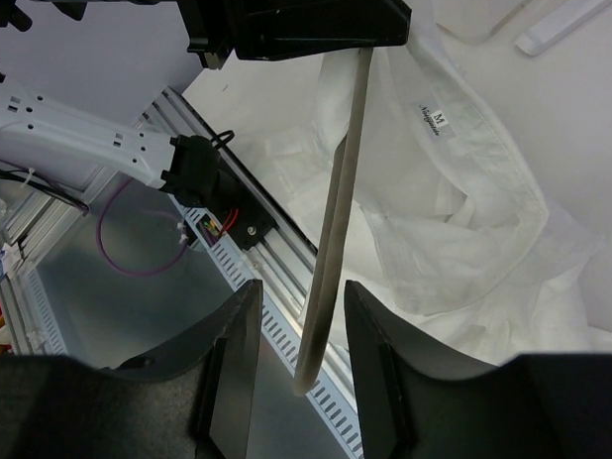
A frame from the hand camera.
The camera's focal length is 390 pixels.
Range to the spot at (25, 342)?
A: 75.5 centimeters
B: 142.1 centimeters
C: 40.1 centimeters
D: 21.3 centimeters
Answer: A
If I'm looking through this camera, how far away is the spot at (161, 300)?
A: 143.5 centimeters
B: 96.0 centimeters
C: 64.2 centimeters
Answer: C
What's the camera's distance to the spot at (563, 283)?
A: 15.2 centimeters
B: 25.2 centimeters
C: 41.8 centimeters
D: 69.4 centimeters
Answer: C
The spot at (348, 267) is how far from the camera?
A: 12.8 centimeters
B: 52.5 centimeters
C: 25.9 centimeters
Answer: B
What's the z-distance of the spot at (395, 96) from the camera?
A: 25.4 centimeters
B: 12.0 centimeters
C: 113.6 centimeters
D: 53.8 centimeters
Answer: A
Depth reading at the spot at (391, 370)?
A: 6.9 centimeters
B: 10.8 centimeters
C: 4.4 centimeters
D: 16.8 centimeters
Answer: A
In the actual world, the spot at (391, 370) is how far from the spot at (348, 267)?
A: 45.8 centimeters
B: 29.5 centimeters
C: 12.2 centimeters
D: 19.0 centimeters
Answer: A
